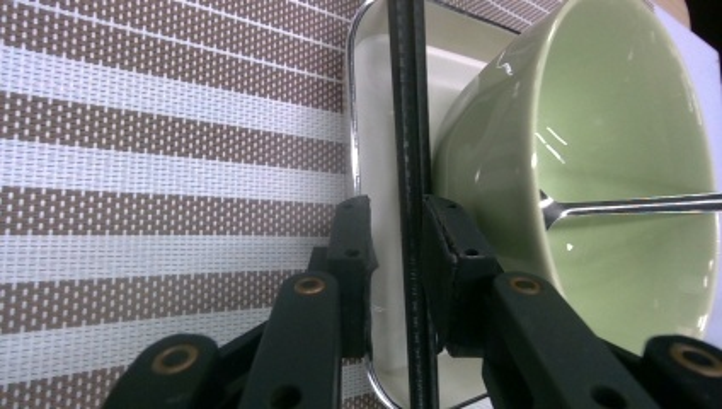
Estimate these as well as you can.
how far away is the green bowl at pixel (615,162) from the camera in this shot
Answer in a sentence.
The distance between the lens and the green bowl at pixel (615,162) is 16.3 cm.
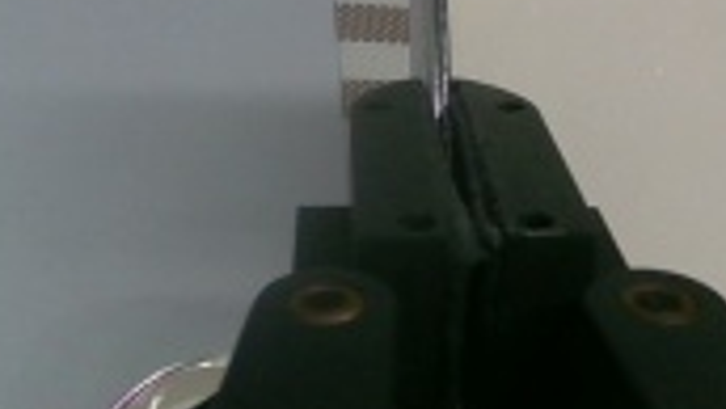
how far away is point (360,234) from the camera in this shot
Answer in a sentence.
The distance between the lens and point (360,234) is 8.1 cm.
